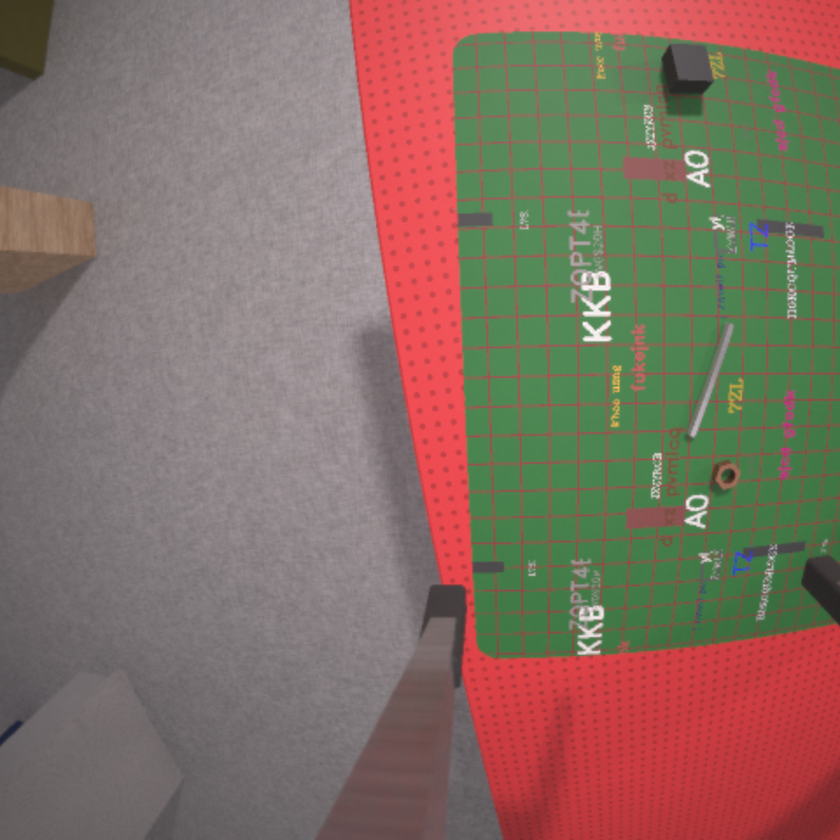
In the wrist view, how should the gripper be shifted to sit in line with the block? 0.082m right; 0.204m up
How far forward of the tool tip is the nut, along the tool axis? 0.205m
How far must the end effector move forward until its tips are level with the block? 0.200m
Could you estimate how far the point at (581, 819) is from the fingertips of the gripper? 0.447m
gripper-frame offset to the driver bit? 0.100m right; 0.012m up; 0.206m forward
Estimate how far the nut sits to the left or right of the gripper tips. 0.121m right
Along the direction of approach, how far does the point at (473, 317) lie ahead of the tips? 0.218m
